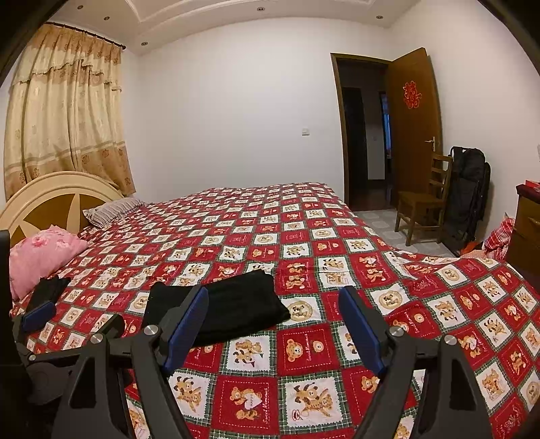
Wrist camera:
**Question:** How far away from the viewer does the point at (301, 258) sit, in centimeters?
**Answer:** about 55 cm

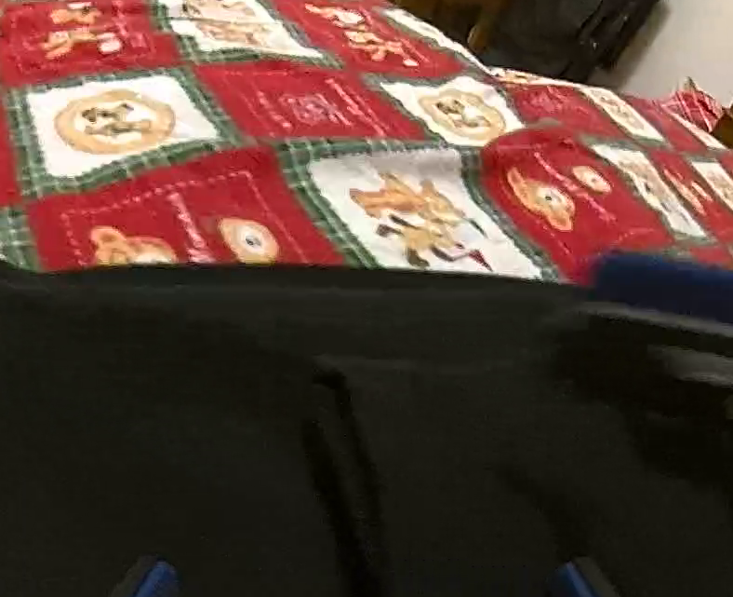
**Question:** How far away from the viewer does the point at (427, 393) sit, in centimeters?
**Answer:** about 13 cm

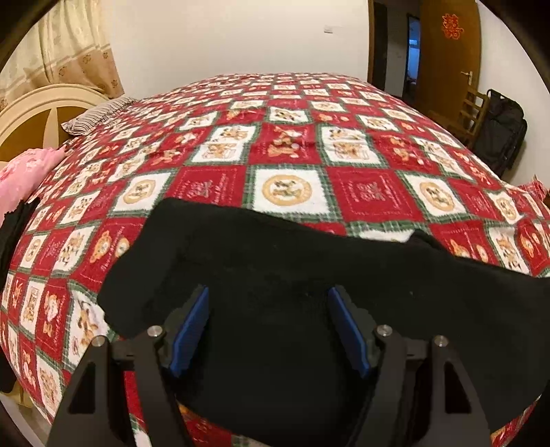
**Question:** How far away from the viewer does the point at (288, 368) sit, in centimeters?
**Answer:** about 9 cm

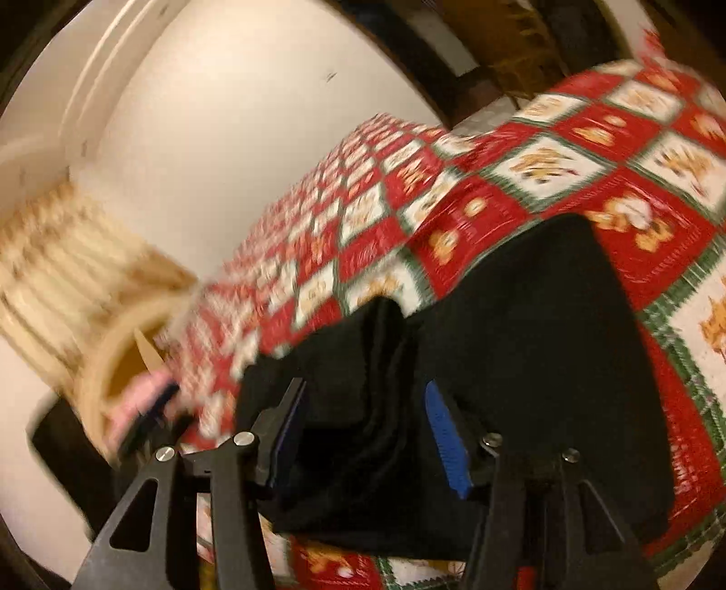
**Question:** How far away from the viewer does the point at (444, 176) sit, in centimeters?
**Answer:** about 28 cm

